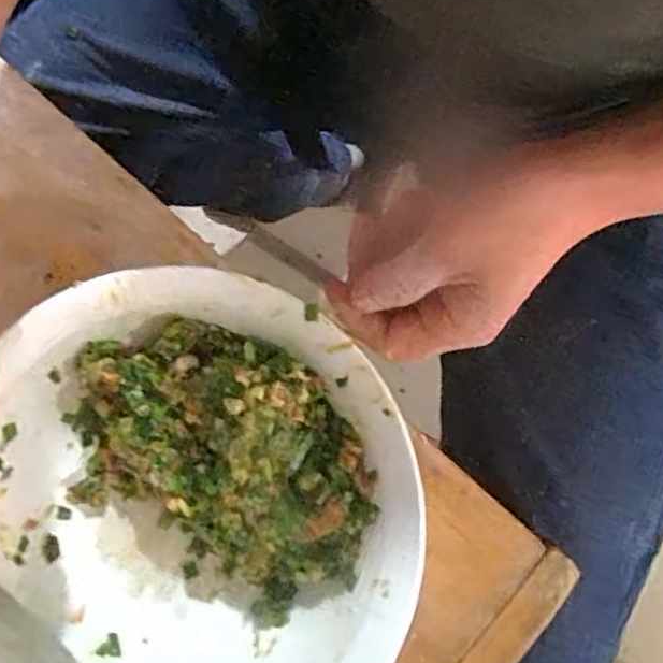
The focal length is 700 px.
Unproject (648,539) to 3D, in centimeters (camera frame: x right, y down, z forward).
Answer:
(19.0, 12.2, 42.8)

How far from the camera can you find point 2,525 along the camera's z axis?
34.6 cm

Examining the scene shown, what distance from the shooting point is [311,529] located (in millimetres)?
326

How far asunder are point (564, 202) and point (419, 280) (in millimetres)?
71

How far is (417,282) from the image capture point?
1.028 feet

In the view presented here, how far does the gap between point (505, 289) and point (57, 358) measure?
0.690ft

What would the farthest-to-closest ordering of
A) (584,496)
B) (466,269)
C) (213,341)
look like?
(584,496) → (213,341) → (466,269)

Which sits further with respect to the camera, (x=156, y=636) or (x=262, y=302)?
(x=156, y=636)

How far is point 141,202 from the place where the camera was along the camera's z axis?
0.403 m

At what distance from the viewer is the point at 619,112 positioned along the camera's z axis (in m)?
0.307

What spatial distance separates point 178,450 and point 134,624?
3.79 inches

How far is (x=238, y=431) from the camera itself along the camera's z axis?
315 mm

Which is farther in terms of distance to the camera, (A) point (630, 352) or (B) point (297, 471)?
(A) point (630, 352)

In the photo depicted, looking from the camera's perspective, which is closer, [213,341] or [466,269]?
[466,269]

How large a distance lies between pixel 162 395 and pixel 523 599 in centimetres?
21.2

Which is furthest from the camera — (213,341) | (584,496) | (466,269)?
(584,496)

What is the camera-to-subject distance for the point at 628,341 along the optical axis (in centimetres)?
41.8

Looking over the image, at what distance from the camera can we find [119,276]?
0.323 metres

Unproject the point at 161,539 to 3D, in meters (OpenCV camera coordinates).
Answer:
(-0.085, 0.103, 0.368)

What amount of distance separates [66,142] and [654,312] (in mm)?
360

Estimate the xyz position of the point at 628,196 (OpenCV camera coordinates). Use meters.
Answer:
(0.131, -0.060, 0.300)

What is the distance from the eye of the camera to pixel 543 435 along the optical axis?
0.428 meters

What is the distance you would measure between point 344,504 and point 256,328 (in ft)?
0.294
